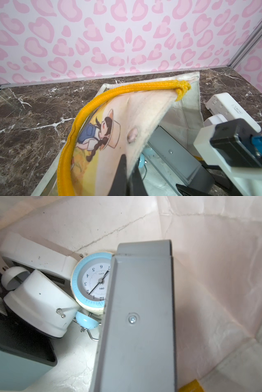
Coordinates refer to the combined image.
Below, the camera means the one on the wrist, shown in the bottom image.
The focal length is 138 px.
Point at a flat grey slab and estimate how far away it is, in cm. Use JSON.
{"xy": [139, 327], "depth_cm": 7.7}
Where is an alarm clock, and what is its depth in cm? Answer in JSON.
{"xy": [93, 282], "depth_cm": 19.1}
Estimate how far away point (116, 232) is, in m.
0.217
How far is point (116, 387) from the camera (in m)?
0.067
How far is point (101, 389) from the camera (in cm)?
6.7
